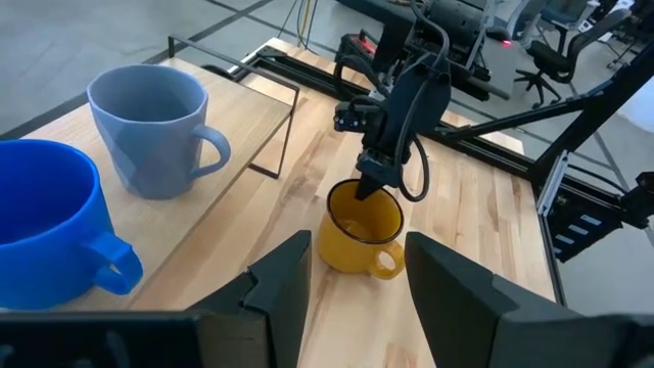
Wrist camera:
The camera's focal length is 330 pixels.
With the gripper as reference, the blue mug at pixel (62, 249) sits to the left.
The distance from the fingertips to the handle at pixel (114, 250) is 15.9 centimetres.
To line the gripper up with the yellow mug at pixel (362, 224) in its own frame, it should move 4.2 centimetres to the right and 18.9 centimetres down.
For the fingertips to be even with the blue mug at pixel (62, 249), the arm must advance 6.6 centimetres.
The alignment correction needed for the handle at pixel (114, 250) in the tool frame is 13.6 centimetres to the left and 4.5 centimetres down.
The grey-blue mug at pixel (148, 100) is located 27.0 centimetres from the end effector's fingertips.
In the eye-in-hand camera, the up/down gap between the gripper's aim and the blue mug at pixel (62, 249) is 4.2 centimetres down.
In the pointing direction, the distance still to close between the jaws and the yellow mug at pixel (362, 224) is 39.7 centimetres.
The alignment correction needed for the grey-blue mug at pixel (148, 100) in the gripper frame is 17.3 centimetres to the left and 2.8 centimetres up.
